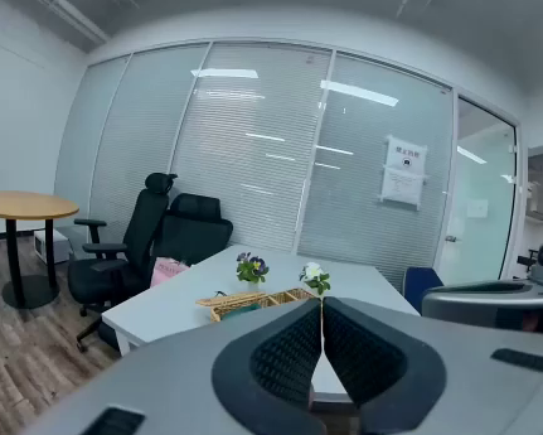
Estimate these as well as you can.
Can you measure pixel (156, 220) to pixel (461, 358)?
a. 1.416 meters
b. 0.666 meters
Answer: a.
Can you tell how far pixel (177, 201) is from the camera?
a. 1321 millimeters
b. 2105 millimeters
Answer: a.
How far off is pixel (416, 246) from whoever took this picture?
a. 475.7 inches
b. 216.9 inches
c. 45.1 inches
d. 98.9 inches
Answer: c.
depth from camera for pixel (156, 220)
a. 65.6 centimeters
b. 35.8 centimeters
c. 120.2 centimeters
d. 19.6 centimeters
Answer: c.
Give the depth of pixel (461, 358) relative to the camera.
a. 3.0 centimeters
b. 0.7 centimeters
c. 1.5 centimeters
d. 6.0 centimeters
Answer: a.
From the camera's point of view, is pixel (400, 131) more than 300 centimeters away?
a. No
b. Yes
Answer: a.
